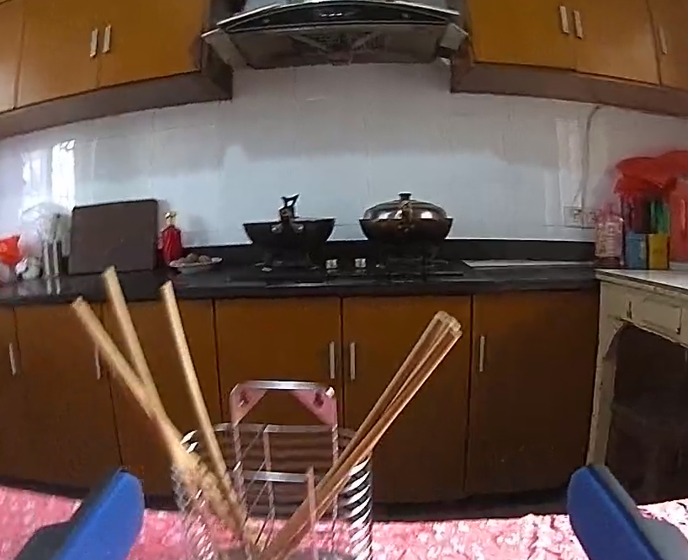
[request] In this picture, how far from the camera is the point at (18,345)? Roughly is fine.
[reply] 1.5 metres
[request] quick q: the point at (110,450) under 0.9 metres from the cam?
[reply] No
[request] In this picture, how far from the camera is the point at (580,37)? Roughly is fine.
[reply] 1.6 metres
